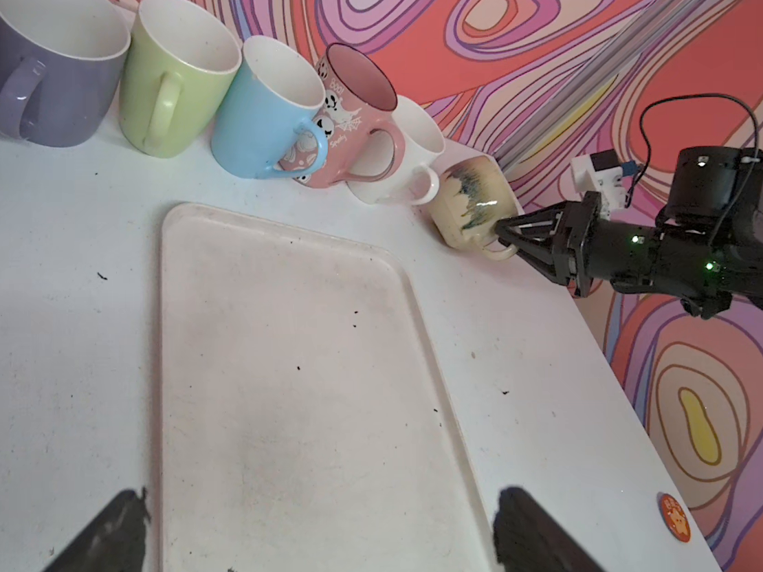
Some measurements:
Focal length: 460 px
the pink mug at (360, 100) left-right relation to gripper: right
the handle at (21, 83) up/down from approach axis (gripper frame): 5 cm up
the pink mug at (360, 100) offset from the fingertips along pointing direction: 38 cm
the handle at (21, 83) left/right of gripper: left
gripper approach offset of the handle at (21, 83): 24 cm
